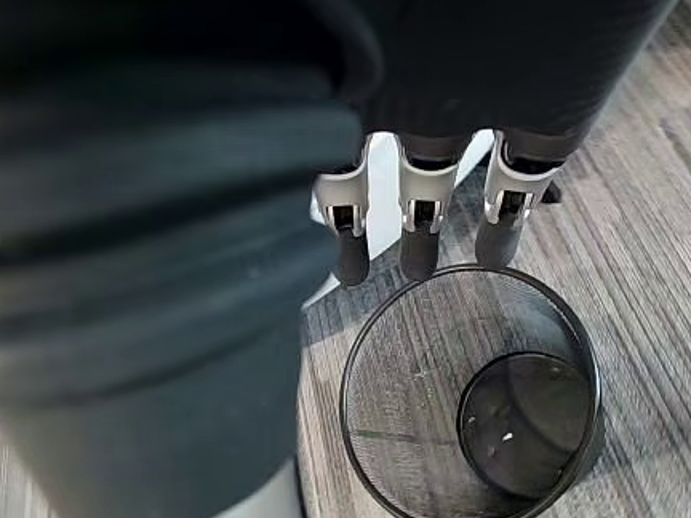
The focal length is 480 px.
The camera sees the small bin at (x=466, y=405) at a depth of 24 inches.
When pixel (x=610, y=341) and pixel (x=607, y=80) are compared by distance to the camera, the closer is pixel (x=607, y=80).
The picture puts pixel (x=645, y=483) at a depth of 19 inches.
The estimated depth of pixel (x=269, y=101) from the camera is 2 inches.
